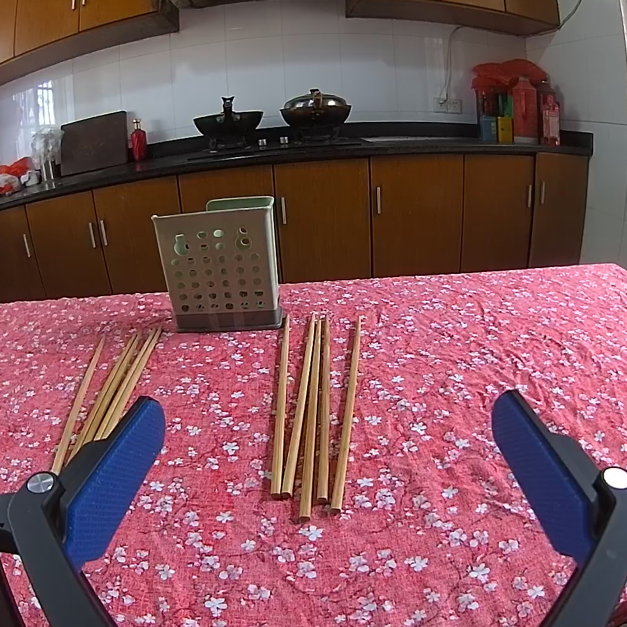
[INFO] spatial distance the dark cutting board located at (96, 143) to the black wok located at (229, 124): 33.0 in.
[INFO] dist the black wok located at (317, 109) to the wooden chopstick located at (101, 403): 59.6 in.
